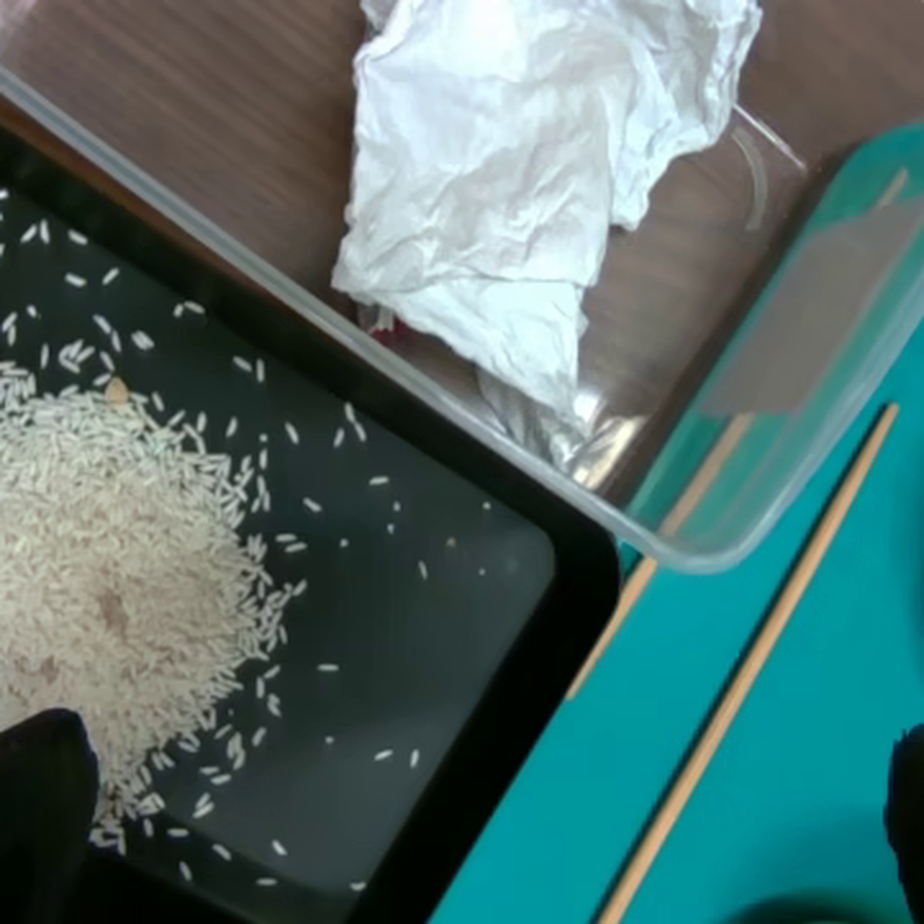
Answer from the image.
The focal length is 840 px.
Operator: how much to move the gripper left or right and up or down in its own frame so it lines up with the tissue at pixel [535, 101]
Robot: 11 mm to the right / 60 mm up
